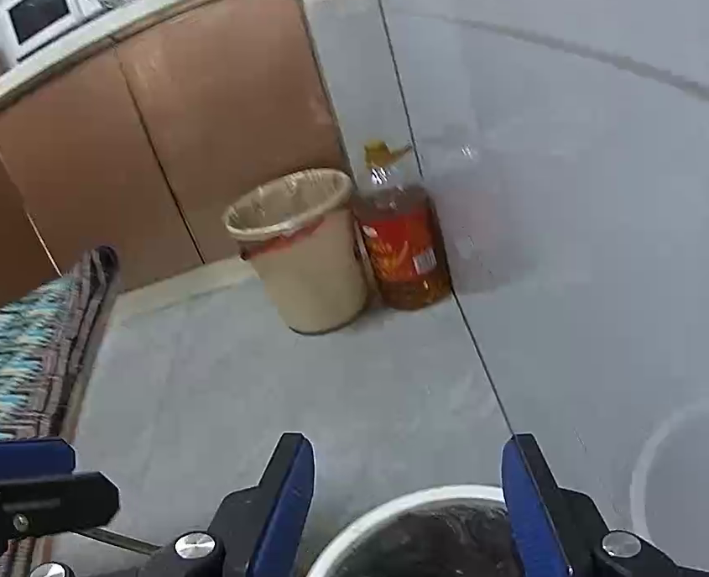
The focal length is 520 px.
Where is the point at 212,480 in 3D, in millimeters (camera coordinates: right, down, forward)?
(-266, 346, 878)

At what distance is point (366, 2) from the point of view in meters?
0.906

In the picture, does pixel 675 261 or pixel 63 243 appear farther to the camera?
pixel 63 243

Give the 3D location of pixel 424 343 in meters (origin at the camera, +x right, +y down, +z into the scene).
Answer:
(0.138, 0.110, 1.018)

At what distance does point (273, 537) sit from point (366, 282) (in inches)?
42.11

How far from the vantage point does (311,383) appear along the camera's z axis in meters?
1.019

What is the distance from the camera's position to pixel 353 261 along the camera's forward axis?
1.090 meters

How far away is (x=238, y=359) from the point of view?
1145mm

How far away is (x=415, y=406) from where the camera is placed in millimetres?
890

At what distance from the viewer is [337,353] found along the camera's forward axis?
1.071 meters

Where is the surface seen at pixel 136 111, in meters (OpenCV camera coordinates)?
(-0.548, -0.440, 1.154)

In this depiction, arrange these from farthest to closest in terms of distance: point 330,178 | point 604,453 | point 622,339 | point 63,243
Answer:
point 63,243 → point 330,178 → point 604,453 → point 622,339

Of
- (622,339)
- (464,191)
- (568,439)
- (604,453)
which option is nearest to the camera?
(622,339)

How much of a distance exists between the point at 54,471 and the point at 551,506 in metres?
0.192

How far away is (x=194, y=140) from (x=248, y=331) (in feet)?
1.610

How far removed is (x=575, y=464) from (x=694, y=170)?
0.341 m

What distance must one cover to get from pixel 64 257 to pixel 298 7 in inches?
36.96

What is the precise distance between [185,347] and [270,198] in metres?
0.426

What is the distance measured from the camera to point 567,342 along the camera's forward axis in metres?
0.367

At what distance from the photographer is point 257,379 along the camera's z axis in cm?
107.3

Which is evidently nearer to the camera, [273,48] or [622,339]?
[622,339]

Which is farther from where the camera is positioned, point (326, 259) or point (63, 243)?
point (63, 243)

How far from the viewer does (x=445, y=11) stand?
434 millimetres
